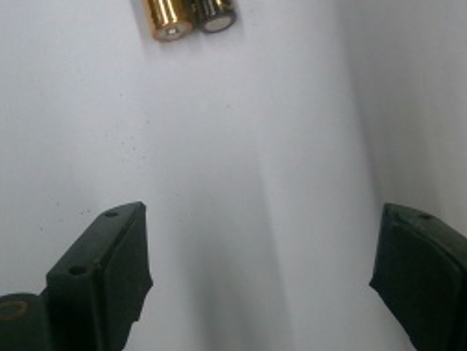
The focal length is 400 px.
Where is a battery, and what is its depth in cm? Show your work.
Location: (174, 28)
Endpoints: (148, 21), (192, 21)
Size in pixels = 192 − 148 = 44 px
Real size ≈ 1.5 cm
Depth = focal length × real size / size in pixels = 400 × 1.5 / 44 = 13.6 cm
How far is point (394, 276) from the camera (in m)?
0.091
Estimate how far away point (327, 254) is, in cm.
15.2
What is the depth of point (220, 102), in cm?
14.6
